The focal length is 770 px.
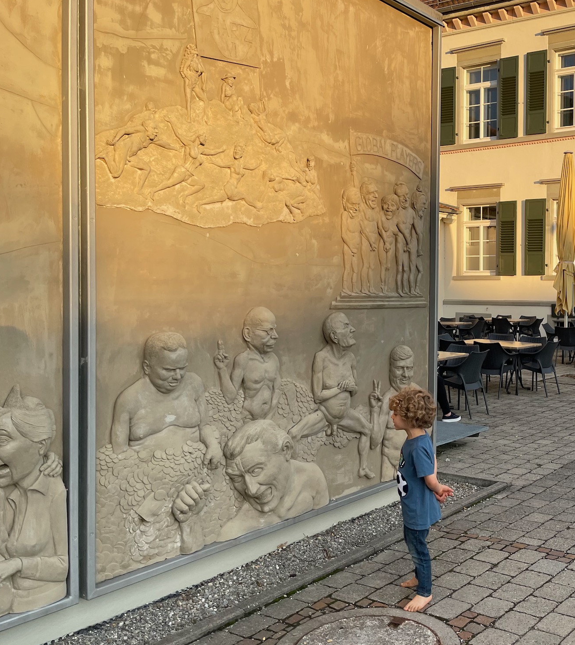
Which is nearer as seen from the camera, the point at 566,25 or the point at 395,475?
the point at 395,475

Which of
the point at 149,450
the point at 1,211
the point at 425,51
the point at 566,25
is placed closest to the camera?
the point at 1,211

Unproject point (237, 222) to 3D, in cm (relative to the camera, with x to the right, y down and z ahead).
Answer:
(-29, -59, 451)

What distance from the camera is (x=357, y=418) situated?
551cm

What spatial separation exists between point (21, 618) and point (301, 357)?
2.30 meters

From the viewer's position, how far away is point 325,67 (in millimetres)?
5114

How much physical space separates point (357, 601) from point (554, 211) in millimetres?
18519

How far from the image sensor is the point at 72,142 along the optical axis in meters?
3.59

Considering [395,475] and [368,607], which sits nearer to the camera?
[368,607]

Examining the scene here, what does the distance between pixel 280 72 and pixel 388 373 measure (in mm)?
2381

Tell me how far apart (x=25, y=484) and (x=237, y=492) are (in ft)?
4.62

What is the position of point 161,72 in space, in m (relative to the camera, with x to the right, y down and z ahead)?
(-0.66, -1.31, 4.01)

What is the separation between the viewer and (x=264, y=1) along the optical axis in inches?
182

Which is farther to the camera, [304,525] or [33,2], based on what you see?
[304,525]

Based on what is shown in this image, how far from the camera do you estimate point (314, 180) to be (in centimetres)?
504

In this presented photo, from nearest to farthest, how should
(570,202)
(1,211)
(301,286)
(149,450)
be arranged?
(1,211)
(149,450)
(301,286)
(570,202)

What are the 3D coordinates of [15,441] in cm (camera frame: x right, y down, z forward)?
(-120, 53, 342)

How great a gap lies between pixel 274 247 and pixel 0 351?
6.33 feet

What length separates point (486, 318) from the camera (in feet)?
68.8

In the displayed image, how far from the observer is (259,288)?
4683 mm

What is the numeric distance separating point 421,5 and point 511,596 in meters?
4.42

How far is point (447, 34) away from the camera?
22223mm

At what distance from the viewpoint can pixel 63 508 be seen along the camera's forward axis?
12.0ft
